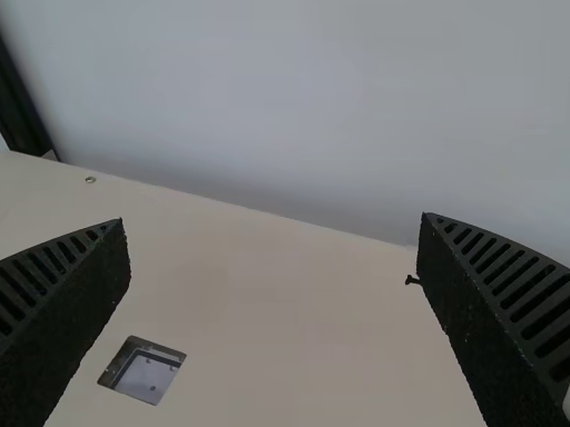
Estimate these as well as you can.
Q1. Which is farther out, the spot at pixel column 301, row 41 or the spot at pixel column 295, row 171? Reply in plain English.
A1. The spot at pixel column 295, row 171 is more distant.

Q2. Which has the larger distance to the camera, the spot at pixel column 539, row 99 or the spot at pixel column 190, row 266? Reply in plain English.
A2. the spot at pixel column 190, row 266

Q3. Please report the distance between the lens and the spot at pixel column 149, row 186. Give it in meters. Reply in plain English.
A3. Looks like 0.580 m.

Q4. What distance separates the spot at pixel column 307, row 210 from the camera? Give it in meters. Reply in plain English.
A4. Roughly 0.560 m.

Q5. How far does the spot at pixel column 149, row 186 sit from the spot at pixel column 190, row 266? Give it in meters. Reply in plain English.
A5. That's roughly 0.159 m.

Q6. Range to the spot at pixel column 107, row 36? Give it in meters. Reply in plain English.
A6. 0.515 m, roughly.

Q7. How far is the spot at pixel column 307, row 210 from the spot at pixel column 301, row 41? Give it in meters. Reply in plain English.
A7. It's about 0.208 m.

